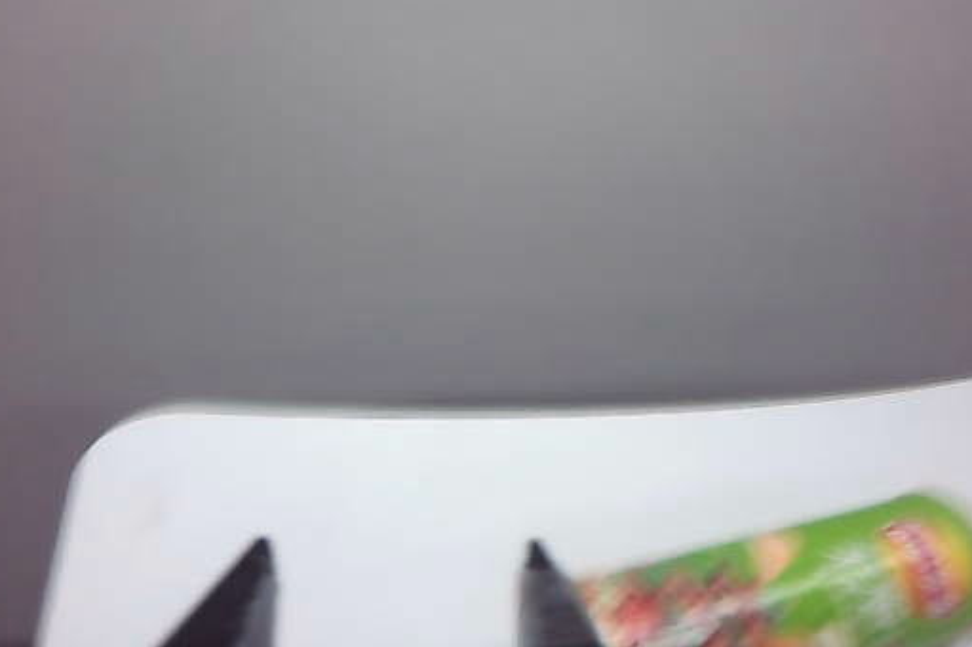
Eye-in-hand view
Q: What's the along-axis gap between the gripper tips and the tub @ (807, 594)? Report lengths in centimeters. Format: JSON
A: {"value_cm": 16.6}
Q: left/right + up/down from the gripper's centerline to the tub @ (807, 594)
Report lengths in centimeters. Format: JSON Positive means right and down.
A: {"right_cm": 13.7, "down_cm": 21.4}
